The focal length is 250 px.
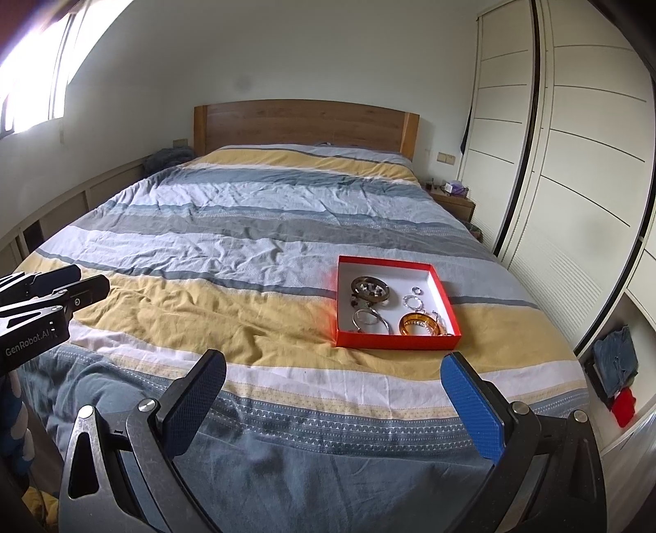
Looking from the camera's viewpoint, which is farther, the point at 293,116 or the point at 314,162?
the point at 293,116

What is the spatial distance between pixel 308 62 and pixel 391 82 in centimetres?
67.8

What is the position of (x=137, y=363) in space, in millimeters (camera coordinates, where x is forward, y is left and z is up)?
(269, 285, -121)

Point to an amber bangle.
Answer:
(420, 321)

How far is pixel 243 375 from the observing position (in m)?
0.300

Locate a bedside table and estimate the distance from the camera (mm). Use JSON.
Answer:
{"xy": [453, 203], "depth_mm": 1734}

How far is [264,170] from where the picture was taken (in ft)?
4.320

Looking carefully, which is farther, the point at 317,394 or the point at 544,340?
the point at 544,340

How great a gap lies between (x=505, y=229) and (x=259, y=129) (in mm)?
1979

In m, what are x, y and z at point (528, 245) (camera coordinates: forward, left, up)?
(1.159, -1.143, 0.201)

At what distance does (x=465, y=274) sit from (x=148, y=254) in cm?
80.4

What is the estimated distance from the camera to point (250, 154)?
147.4 centimetres

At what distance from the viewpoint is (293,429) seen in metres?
0.256

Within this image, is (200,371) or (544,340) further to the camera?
(544,340)

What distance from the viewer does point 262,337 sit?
37.1 centimetres

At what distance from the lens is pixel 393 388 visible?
308 millimetres

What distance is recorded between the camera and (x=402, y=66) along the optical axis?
1.444 m

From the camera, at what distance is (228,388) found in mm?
277

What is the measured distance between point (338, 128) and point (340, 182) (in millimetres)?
838

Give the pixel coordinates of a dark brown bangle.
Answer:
(370,289)
